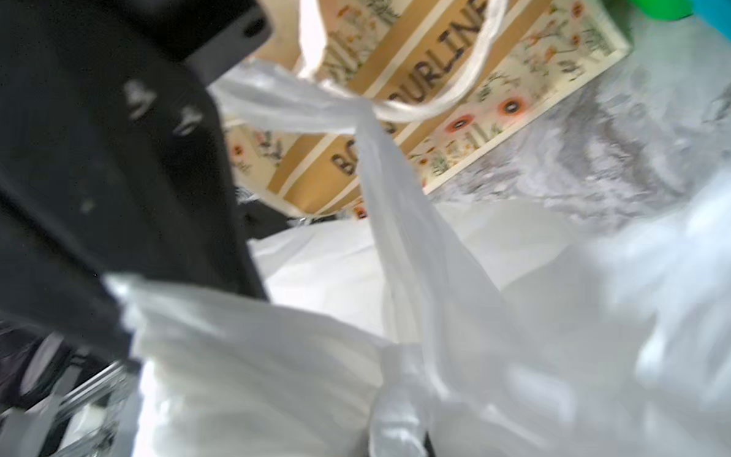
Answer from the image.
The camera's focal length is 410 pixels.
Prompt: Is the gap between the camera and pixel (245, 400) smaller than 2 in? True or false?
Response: False.

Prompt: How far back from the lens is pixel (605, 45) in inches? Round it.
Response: 15 in.

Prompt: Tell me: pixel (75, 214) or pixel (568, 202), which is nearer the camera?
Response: Pixel (75, 214).

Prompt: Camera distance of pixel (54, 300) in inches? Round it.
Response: 3 in.

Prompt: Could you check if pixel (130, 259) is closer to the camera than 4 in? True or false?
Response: True.

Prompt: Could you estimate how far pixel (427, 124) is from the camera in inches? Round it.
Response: 16 in.

